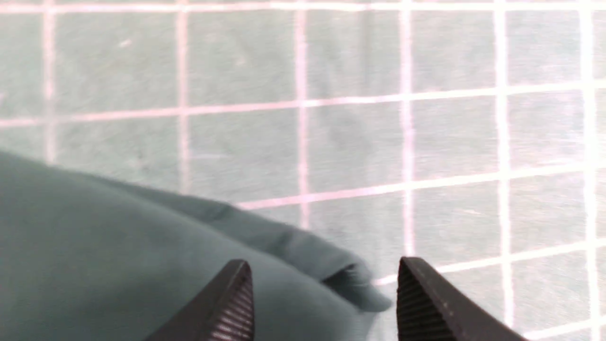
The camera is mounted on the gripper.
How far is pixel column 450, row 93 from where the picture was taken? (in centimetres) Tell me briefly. 19.3 cm.
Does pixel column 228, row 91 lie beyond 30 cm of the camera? nope
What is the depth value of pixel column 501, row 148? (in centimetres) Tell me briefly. Around 19.9 cm.
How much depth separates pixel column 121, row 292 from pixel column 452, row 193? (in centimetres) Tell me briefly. 3.4 cm farther.
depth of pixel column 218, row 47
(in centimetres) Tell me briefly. 16.9 cm.
